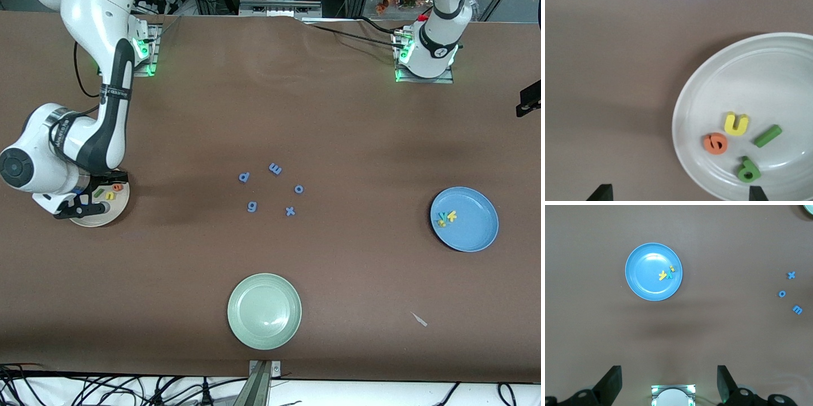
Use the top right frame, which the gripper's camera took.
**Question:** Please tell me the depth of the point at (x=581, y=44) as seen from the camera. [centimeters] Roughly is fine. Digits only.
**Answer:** 24

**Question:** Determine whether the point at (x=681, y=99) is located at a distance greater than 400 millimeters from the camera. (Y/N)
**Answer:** N

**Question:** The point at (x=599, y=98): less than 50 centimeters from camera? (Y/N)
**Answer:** Y

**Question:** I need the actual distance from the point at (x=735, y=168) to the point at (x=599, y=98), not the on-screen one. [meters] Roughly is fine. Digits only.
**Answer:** 0.18

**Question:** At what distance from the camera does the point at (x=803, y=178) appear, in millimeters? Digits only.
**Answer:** 252

